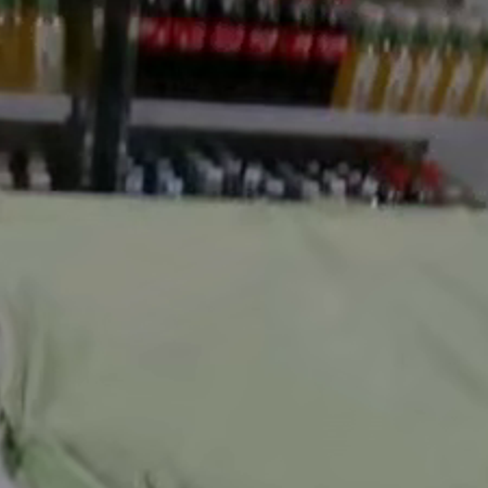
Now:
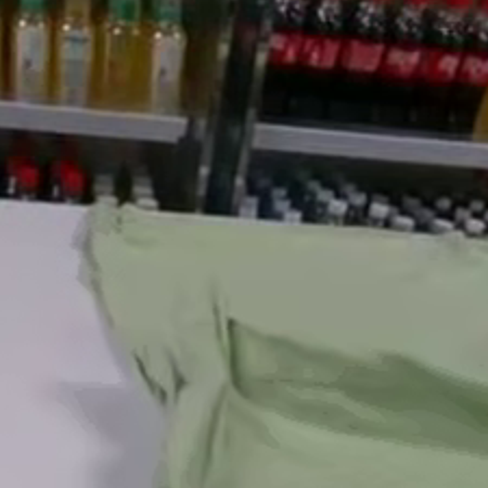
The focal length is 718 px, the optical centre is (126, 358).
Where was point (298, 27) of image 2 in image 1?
[166, 11]
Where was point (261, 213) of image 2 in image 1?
[146, 184]
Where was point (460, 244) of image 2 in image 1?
[268, 209]
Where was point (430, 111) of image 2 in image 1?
[291, 85]
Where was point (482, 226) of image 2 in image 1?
[344, 187]
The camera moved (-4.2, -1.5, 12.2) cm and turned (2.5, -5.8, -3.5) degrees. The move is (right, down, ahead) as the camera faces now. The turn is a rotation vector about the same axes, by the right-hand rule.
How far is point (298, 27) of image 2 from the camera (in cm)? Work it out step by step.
In image 1: (166, 11)
Lens distortion: small
Corrected for the turn = (166, 11) rotated by (-2.5, 5.8, 3.5) degrees = (258, 50)
Disparity in x = 258 − 298 = -40 px
Pixels from centre = 258 − 126 = 132 px
Depth = (focal length × move right − pixels from centre × move ahead) / disparity = (718 × (-4.2) − 132 × 12.2) / (-40) = (-3015.6 − 1610.4) / (-40) = -4626 / (-40) = 115.7 cm
